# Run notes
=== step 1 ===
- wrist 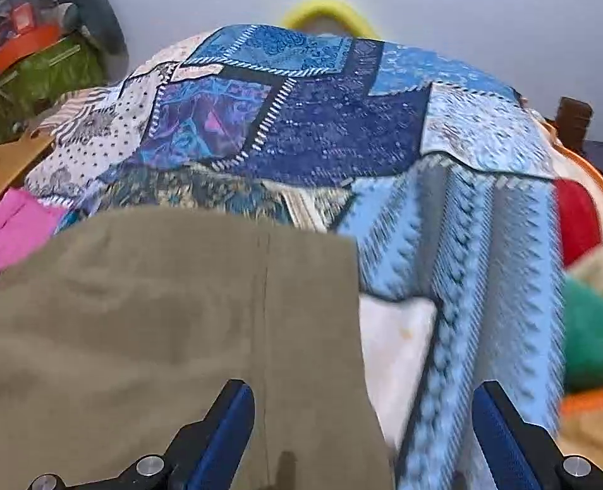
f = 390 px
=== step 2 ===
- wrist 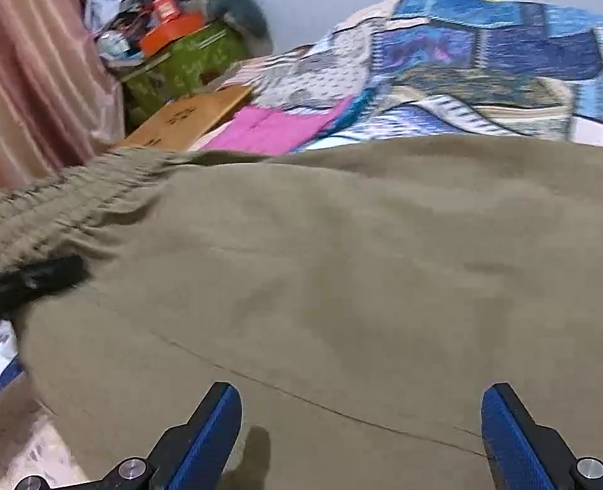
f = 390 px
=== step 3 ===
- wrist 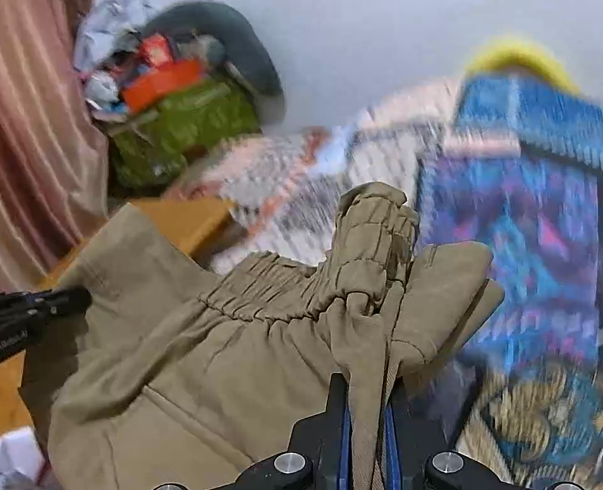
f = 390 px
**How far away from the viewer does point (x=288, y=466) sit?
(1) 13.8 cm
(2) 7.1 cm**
2

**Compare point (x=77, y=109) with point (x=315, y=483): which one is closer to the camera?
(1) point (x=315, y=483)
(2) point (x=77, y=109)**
1

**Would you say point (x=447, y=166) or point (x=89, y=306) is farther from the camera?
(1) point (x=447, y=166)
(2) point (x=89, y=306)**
1

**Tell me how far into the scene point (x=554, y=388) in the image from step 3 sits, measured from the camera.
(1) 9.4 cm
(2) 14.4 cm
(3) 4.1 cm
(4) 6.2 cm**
2

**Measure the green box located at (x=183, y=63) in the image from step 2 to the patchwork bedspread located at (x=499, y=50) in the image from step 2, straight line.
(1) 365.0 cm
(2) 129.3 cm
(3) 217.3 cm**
2

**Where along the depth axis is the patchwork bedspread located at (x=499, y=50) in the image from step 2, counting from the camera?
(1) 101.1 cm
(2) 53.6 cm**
2

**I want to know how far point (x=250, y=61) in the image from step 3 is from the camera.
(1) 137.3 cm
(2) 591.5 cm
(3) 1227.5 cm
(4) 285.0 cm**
1

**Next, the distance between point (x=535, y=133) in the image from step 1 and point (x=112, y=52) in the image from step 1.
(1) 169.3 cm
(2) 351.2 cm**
1

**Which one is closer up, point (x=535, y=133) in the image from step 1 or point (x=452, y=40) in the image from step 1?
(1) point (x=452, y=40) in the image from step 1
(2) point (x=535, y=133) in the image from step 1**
2

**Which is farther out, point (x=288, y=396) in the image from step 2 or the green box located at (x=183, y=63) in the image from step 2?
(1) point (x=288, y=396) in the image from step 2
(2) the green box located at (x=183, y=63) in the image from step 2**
2

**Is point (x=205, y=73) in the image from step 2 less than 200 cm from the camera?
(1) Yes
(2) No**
1

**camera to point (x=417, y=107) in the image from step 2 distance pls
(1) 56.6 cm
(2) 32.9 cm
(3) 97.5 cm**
2

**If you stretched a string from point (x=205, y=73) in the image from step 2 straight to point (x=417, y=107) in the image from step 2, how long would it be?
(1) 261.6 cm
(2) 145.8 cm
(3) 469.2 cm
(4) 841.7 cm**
2

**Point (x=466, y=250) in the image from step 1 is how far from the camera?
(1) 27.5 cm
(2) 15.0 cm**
1

